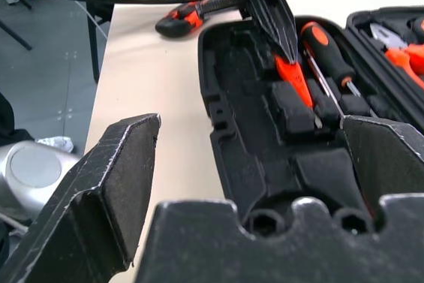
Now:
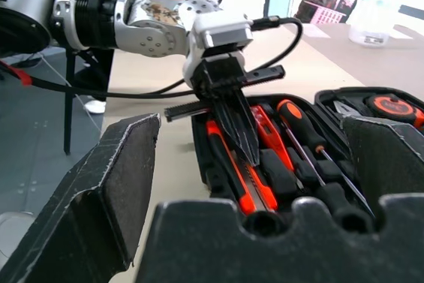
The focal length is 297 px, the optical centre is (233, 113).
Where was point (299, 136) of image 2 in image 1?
[324, 66]
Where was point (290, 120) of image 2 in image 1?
[315, 47]
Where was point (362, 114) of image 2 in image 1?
[404, 40]
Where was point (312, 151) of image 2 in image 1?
[337, 83]
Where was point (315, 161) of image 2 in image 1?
[339, 96]
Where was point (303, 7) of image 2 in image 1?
out of view
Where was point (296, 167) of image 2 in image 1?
[316, 103]
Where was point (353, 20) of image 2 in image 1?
out of view
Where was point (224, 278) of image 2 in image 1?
on the gripper
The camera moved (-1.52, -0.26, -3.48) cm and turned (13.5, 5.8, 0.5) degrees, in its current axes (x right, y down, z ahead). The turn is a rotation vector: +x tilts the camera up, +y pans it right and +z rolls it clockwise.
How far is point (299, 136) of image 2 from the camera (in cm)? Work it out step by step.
Same point in image 1: (324, 66)
Lens distortion: small
With the camera's turn undone = (324, 66) rotated by (-13.5, -5.8, -0.5) degrees = (291, 136)
Shift in x = 291 − 299 = -8 px, too small to triangulate
Estimated depth ≈ 29.9 cm
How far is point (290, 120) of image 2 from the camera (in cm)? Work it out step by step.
Same point in image 1: (315, 47)
Lens distortion: small
With the camera's turn undone = (315, 47) rotated by (-13.5, -5.8, -0.5) degrees = (282, 118)
Shift in x = 282 − 290 = -8 px, too small to triangulate
Estimated depth ≈ 31.6 cm
